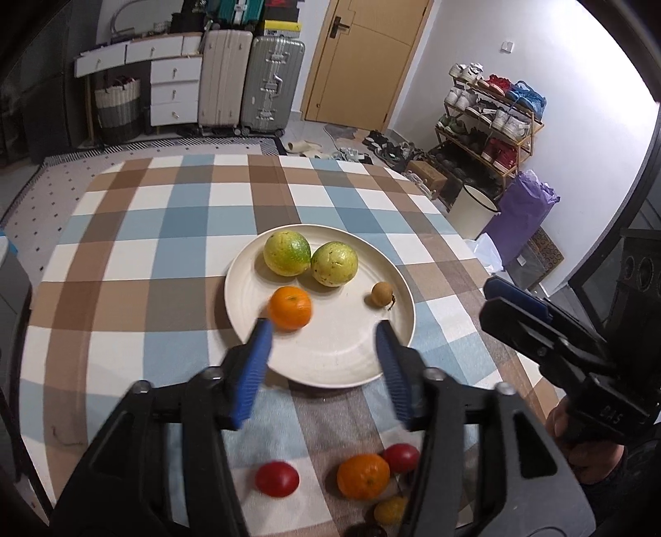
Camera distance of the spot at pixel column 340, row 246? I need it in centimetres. 27
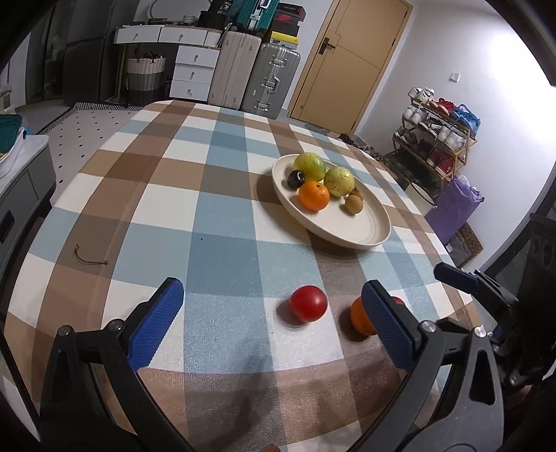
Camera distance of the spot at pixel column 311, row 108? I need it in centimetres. 242
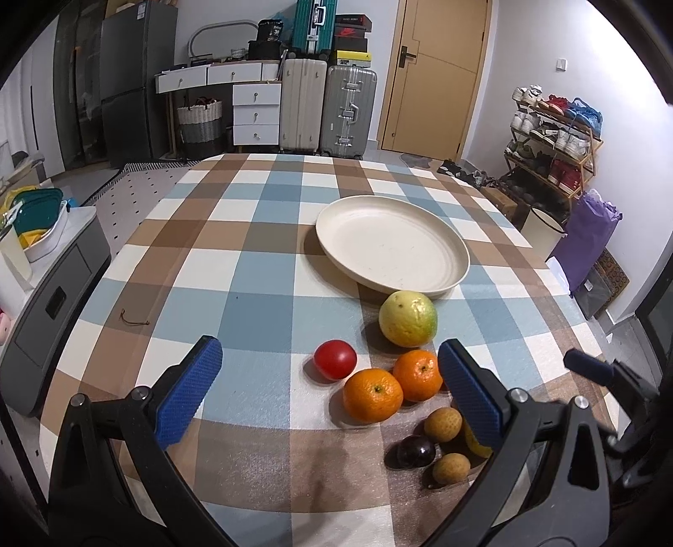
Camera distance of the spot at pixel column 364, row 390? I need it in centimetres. 16
